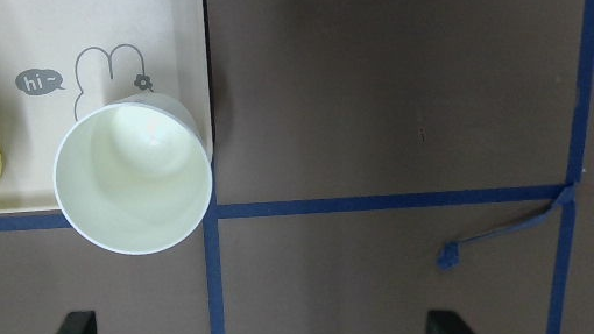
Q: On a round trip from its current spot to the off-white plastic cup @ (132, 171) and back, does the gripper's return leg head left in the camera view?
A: No.
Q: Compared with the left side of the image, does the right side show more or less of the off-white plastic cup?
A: Less.
